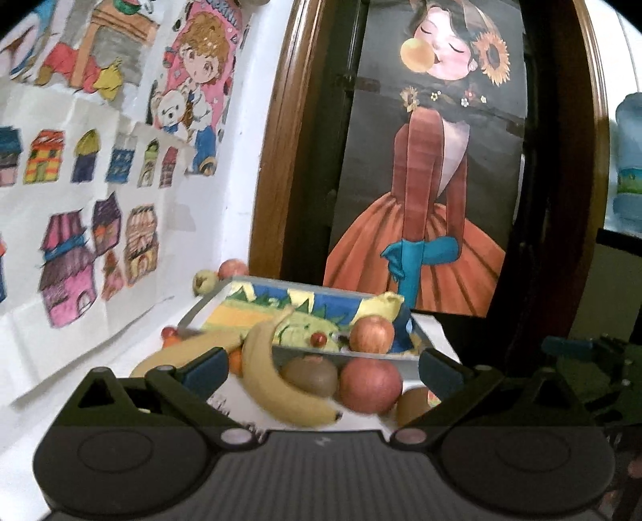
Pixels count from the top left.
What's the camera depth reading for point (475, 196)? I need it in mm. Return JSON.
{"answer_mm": 842}
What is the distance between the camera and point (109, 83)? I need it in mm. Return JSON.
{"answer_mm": 201}
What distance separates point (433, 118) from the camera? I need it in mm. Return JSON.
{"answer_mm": 778}
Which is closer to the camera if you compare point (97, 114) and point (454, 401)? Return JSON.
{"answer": "point (454, 401)"}
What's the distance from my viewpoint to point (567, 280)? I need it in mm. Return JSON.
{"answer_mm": 680}
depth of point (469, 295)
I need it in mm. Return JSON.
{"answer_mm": 934}
